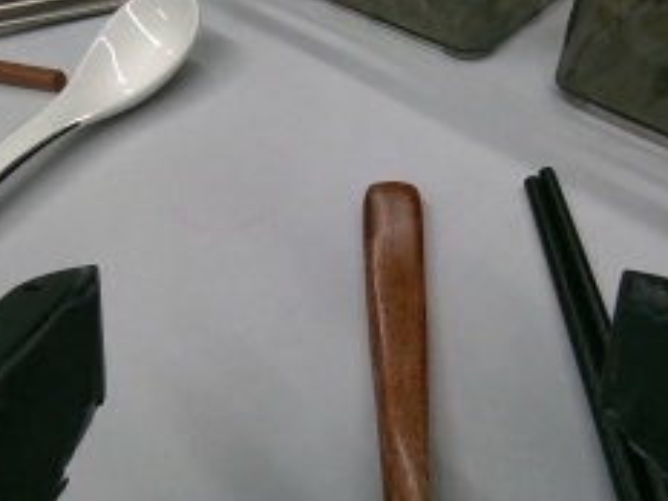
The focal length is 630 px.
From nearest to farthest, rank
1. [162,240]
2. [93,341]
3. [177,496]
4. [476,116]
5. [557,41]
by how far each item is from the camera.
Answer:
[93,341], [177,496], [162,240], [476,116], [557,41]

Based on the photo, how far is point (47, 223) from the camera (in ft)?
0.610

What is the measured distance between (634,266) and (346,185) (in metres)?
0.079

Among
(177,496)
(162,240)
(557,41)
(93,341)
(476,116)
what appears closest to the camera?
(93,341)

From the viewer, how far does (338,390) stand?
0.144 m

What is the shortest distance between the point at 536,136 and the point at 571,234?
0.042 metres

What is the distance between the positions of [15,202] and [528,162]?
0.158 m

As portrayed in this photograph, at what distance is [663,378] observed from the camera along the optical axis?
82 mm

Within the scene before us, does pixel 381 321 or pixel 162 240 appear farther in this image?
pixel 162 240

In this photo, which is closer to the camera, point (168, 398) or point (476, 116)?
point (168, 398)

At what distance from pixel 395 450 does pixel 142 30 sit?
17.4 cm

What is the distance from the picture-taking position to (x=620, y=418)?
0.089m

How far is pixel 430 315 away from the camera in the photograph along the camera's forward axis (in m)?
0.155

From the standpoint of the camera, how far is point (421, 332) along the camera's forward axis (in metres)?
0.146

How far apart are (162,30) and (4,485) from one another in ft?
0.625

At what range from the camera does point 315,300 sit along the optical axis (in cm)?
16.0

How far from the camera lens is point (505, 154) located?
18.9 cm

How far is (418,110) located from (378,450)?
0.374 ft

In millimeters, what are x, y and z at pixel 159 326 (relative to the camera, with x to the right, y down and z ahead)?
(-45, 20, 158)

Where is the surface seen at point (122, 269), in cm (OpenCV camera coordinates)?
(-6.0, 0.5, 17.2)

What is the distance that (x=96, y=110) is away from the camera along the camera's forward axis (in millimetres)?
204

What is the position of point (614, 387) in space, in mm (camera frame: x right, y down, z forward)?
(39, 19, 89)

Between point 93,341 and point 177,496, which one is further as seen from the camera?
point 177,496
